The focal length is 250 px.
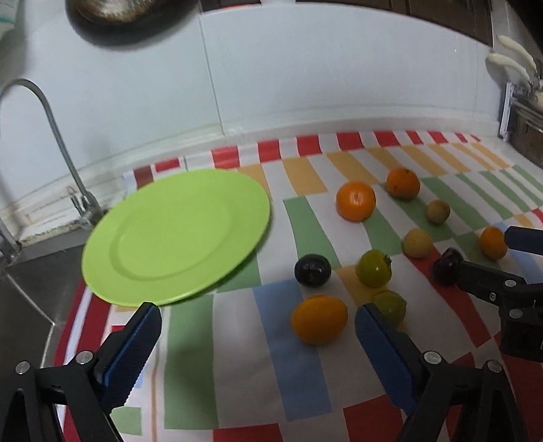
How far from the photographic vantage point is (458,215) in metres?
0.237

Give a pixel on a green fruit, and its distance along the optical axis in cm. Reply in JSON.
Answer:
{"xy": [390, 305], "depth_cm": 14.7}

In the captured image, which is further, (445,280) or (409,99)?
(409,99)

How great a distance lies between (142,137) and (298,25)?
30.4 centimetres

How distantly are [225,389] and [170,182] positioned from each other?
27.7cm

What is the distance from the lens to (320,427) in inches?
4.27

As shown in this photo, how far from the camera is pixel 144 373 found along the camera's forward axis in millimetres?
141

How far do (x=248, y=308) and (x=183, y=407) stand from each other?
8.9 centimetres

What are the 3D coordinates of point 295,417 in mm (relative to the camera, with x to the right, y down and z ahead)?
(16, 115, 115)

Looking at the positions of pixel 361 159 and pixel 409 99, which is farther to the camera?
pixel 409 99

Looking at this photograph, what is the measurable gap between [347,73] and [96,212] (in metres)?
0.452

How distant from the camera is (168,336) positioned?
0.547ft

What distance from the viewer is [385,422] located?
10.3 cm

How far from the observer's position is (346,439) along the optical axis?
0.099m

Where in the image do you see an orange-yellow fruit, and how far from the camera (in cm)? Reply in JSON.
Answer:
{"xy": [318, 319], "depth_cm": 14.4}

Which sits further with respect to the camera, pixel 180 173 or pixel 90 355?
pixel 180 173

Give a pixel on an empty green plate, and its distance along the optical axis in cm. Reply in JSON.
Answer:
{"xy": [179, 240], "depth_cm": 25.1}

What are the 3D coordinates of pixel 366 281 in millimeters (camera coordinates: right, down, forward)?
(73, 45, 178)

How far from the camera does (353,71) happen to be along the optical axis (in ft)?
1.164

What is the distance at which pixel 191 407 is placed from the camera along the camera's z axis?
0.402 feet

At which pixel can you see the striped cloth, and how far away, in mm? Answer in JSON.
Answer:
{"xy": [236, 367], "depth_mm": 145}
